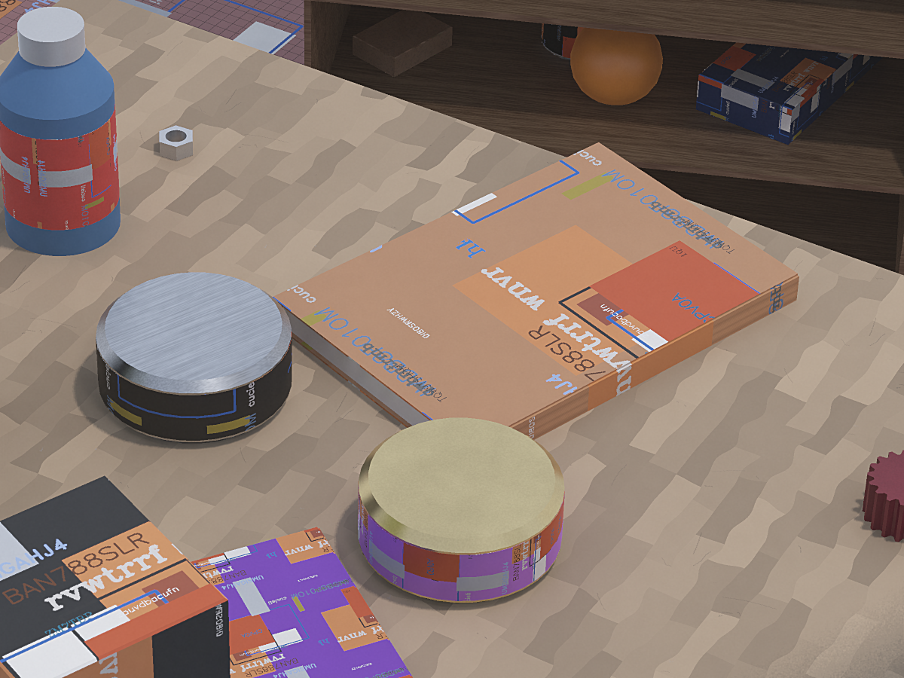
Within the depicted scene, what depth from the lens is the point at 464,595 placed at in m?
1.287

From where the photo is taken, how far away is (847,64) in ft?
9.109

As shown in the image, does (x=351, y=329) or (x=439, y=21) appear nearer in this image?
(x=351, y=329)

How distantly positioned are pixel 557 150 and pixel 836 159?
0.239m

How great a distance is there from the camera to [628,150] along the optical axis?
2.719 meters

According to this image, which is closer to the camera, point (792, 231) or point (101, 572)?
point (101, 572)

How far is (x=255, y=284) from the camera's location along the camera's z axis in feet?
4.797

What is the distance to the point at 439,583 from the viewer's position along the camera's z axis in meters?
1.284

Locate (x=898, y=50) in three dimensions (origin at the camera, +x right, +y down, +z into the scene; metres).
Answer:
(0.366, -0.237, 2.605)

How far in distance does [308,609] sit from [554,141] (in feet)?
4.872

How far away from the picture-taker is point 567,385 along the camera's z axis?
1.385 meters

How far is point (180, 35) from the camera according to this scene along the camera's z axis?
64.10 inches

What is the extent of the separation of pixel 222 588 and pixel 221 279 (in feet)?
0.578

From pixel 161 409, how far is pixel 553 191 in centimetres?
24.6

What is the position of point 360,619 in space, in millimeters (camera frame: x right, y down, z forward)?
(-37, 113, 1272)

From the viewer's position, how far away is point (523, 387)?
4.538 feet

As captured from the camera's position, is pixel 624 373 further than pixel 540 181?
No
